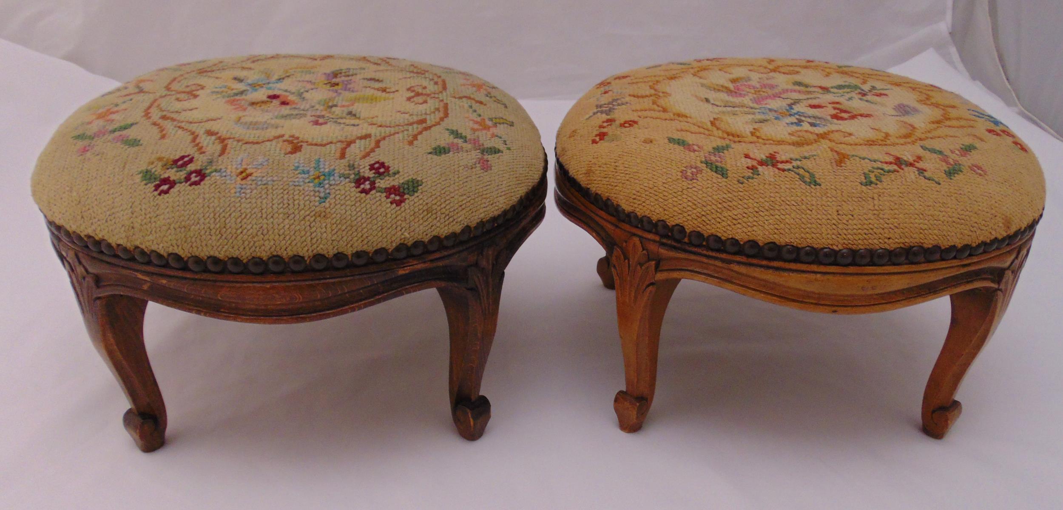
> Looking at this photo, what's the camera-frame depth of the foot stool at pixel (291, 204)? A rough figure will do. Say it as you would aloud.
six hundred nineteen millimetres
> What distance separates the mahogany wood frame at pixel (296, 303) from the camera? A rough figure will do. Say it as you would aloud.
six hundred forty-one millimetres
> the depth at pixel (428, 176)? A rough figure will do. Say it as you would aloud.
six hundred fifty-five millimetres
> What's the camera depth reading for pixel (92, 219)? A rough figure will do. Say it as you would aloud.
six hundred twenty-nine millimetres
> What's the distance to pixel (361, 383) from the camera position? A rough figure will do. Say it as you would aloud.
eight hundred twenty-four millimetres
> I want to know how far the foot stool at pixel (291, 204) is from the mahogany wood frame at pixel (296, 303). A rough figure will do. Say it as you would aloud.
sixty-five millimetres
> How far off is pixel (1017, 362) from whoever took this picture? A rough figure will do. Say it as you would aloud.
eight hundred sixty-two millimetres
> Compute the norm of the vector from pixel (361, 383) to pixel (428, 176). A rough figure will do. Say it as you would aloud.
two hundred thirty-eight millimetres
